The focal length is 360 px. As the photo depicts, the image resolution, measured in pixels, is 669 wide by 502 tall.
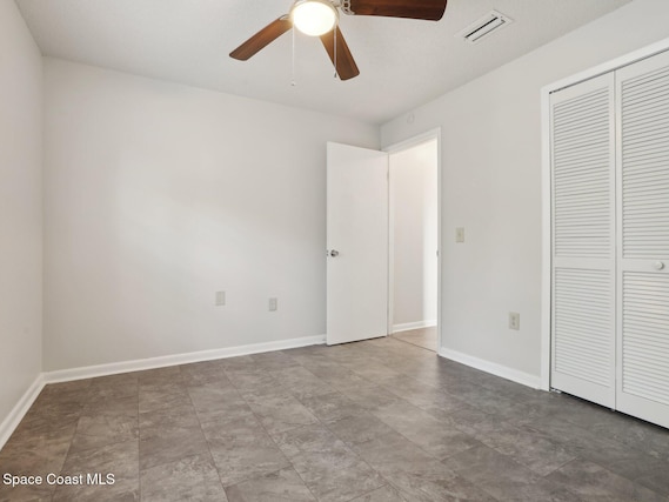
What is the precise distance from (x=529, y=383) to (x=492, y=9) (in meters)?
2.49

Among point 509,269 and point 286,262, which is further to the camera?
point 286,262

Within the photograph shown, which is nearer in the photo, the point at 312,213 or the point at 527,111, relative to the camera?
the point at 527,111

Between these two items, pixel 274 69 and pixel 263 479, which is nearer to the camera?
pixel 263 479

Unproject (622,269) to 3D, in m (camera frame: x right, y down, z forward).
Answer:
(1.72, 0.11, 2.18)

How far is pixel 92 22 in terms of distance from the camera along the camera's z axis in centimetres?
229

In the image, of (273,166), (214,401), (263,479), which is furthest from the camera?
(273,166)

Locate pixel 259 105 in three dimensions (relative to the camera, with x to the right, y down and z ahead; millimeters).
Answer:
(-734, -1419, 3529)

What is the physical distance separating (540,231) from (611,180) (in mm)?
525

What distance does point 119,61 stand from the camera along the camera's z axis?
277cm

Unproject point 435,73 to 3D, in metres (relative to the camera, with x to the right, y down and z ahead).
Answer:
(0.82, -1.45, 2.96)

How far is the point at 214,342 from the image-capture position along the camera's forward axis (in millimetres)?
3307

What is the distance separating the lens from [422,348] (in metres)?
3.65

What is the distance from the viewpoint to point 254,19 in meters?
2.24

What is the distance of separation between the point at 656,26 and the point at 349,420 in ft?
9.21

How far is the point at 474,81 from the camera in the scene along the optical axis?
3073 millimetres

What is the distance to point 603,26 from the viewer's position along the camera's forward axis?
2.24m

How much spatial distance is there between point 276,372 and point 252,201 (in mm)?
1593

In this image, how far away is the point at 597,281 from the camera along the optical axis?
2303mm

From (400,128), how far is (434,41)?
146cm

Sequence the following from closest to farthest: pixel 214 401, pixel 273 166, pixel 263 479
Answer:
pixel 263 479 < pixel 214 401 < pixel 273 166

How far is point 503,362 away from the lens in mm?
2851

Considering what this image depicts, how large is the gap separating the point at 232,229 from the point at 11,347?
1771mm
